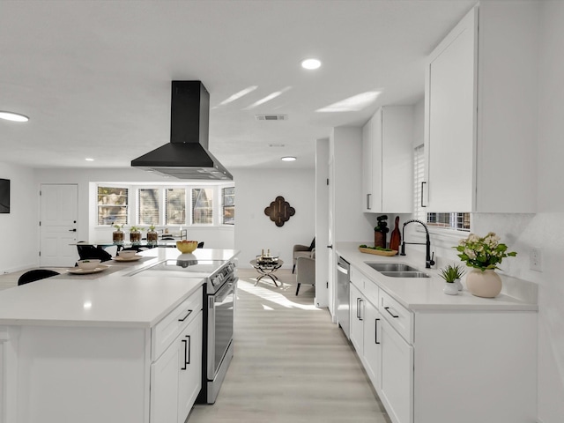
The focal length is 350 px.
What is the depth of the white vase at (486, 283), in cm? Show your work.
Edge pixels: (465, 283), (502, 283)
True size: about 19.7 cm
Size in pixels = 502 - 465 = 37 px
Depth = focal length * true size / size in pixels = 350 * 19.7 / 37 = 186.4 cm
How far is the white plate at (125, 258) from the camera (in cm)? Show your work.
Edge pixels: (113, 260), (142, 257)
True size: about 26.8 cm
Size in pixels = sqrt((142 - 113)^2 + (260 - 257)^2) = 29 px
Depth = focal length * true size / size in pixels = 350 * 26.8 / 29 = 323.4 cm
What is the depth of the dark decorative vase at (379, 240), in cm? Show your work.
Edge pixels: (380, 231), (380, 247)
True size: about 19.0 cm
Size in pixels = 247 - 231 = 16 px
Depth = focal length * true size / size in pixels = 350 * 19.0 / 16 = 415.6 cm
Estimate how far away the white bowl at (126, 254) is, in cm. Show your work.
Edge pixels: (117, 254), (136, 254)
True size: about 17.2 cm
Size in pixels = 136 - 117 = 19 px
Depth = focal length * true size / size in pixels = 350 * 17.2 / 19 = 316.8 cm
